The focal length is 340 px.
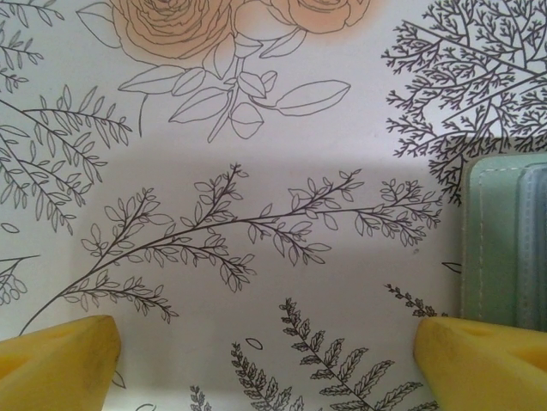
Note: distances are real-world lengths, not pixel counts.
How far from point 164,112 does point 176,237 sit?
1.40 inches

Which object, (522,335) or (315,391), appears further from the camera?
(315,391)

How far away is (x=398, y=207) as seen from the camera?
0.296 feet

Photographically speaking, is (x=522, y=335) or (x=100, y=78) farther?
(x=100, y=78)

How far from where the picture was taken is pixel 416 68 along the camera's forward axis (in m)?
0.088

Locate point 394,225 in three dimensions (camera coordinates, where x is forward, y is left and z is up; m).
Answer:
(0.090, -0.033, -0.005)

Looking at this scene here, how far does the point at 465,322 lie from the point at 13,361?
10.2cm

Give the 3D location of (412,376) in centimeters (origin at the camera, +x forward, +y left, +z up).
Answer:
(9.2, -3.9, -4.7)

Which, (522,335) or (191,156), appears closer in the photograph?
(522,335)

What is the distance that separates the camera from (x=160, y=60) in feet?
0.308

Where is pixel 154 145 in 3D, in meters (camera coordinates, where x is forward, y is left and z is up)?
(0.095, 0.034, 0.017)

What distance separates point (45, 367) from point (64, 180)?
5.6 cm

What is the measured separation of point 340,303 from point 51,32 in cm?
11.3

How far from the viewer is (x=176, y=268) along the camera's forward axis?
0.096 meters

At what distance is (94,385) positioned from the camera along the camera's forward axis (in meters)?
0.078

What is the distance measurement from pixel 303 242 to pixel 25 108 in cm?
9.0

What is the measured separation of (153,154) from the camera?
95 mm

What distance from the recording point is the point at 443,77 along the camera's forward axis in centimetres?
8.8

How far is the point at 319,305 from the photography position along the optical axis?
0.093m

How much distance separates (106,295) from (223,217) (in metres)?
0.042

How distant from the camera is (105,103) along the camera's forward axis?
9.6 cm
